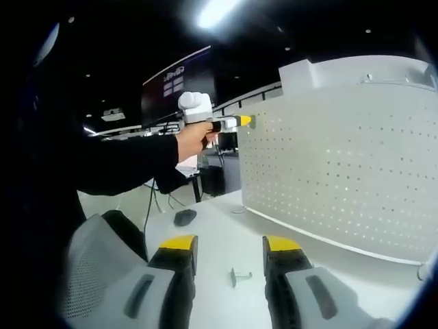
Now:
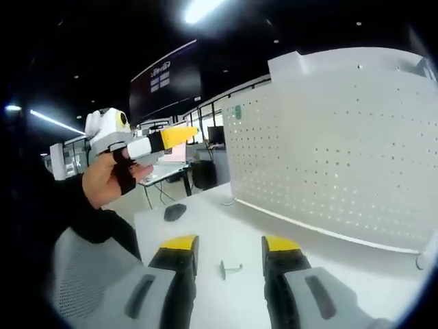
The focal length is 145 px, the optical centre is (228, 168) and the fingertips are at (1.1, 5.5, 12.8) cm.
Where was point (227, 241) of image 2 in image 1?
[237, 249]
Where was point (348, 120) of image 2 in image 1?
[358, 134]
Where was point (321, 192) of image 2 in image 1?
[331, 204]
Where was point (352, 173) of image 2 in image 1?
[361, 187]
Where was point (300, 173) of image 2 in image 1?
[311, 185]
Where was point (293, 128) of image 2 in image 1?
[306, 140]
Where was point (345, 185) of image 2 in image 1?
[355, 198]
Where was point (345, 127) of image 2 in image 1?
[356, 142]
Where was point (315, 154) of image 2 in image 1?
[326, 167]
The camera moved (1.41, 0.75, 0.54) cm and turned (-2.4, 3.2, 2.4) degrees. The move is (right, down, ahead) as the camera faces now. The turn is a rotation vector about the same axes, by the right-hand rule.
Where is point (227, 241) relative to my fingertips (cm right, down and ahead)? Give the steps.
Match in image 1: (237, 249)
Lens distortion: too large to triangulate
Depth ≈ 32.6 cm
Right of the camera ≈ -0.1 cm
Down from the camera ≈ 18.1 cm
Offset = (right, down, depth) - fingertips = (-0.1, 18.1, 32.6) - (1.1, 5.5, 12.8) = (-1.2, 12.6, 19.8) cm
Would closing now pinch that exact spot? no
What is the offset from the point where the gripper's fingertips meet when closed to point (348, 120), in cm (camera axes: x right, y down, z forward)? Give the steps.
Match in image 1: (358, 134)
Lens distortion: too large to triangulate
Depth ≈ 19.2 cm
Right of the camera ≈ 22.9 cm
Down from the camera ≈ -9.1 cm
Offset = (right, down, depth) - fingertips = (22.9, -9.1, 19.2) - (1.1, 5.5, 12.8) = (21.8, -14.6, 6.4) cm
Would closing now pinch that exact spot? no
